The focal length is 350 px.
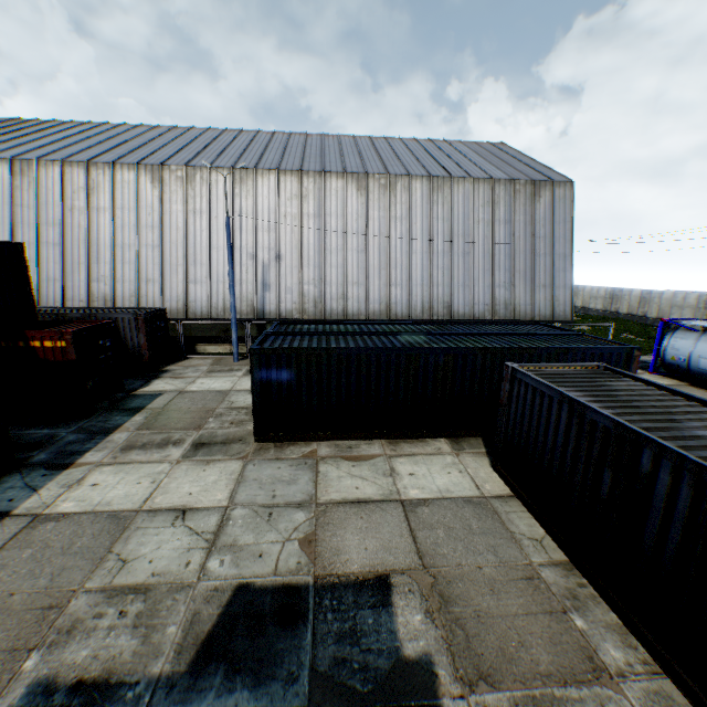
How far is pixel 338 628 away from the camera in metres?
5.35

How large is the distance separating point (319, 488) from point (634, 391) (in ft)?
23.8

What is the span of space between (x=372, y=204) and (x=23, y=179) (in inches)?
847

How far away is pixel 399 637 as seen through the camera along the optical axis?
5.22 metres

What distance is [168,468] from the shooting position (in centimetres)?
945

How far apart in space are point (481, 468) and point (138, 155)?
28.0 m

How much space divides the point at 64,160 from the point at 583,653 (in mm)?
31400

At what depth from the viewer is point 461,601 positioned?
5.81 m

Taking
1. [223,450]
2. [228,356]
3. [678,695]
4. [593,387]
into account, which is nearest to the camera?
[678,695]

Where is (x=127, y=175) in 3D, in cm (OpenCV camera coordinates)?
(-1412, -1115, 2209)

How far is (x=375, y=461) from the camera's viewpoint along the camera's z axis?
1000 cm

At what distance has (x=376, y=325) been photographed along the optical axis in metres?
15.4

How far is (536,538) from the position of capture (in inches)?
284

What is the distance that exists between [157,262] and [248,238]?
230 inches

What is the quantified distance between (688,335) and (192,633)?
74.9ft

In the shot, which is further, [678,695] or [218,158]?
[218,158]

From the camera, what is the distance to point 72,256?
861 inches

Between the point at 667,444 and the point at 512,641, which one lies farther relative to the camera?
the point at 512,641

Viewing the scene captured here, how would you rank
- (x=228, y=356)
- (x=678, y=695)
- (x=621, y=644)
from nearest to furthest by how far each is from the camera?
1. (x=678, y=695)
2. (x=621, y=644)
3. (x=228, y=356)

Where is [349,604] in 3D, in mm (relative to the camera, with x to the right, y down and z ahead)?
(-63, 4066, 5719)

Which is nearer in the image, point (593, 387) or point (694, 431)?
point (694, 431)

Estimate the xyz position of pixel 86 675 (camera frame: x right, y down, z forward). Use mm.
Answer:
(-3529, 4259, 4676)

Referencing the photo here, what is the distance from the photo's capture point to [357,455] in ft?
33.7
